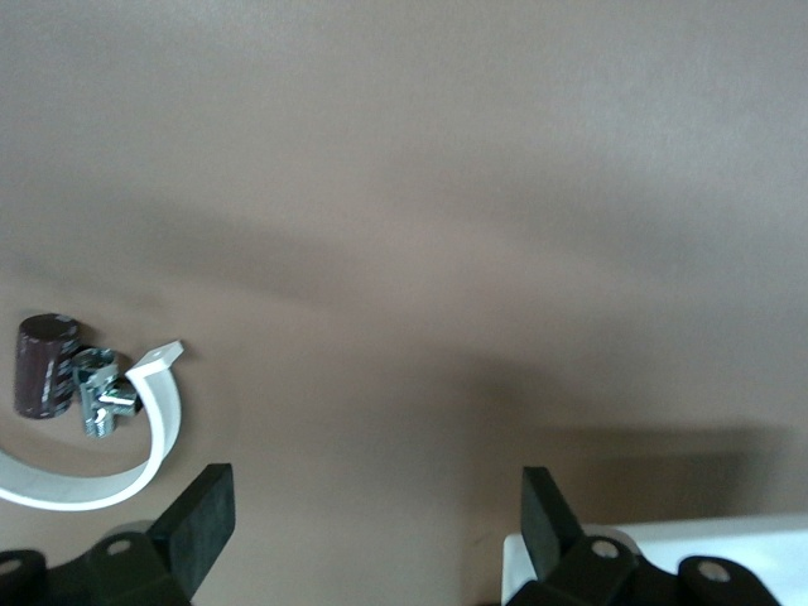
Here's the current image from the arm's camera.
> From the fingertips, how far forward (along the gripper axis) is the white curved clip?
6.6 inches.
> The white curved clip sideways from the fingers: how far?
Left by 10.1 inches.
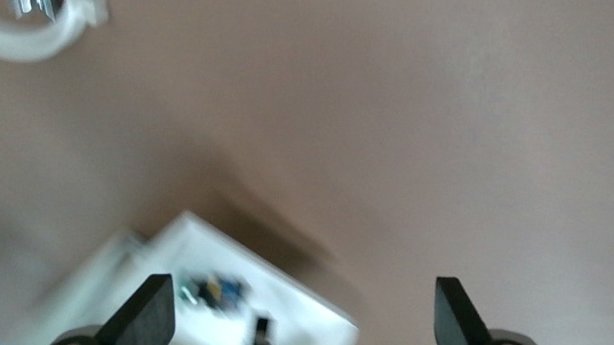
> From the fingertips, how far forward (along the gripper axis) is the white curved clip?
11.2 inches.
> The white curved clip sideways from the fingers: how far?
Left by 12.6 inches.
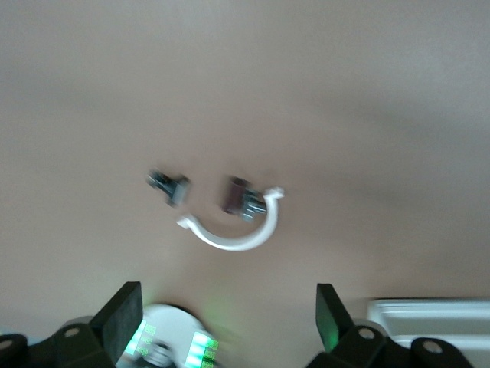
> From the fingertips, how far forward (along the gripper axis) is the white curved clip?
15.7 inches.
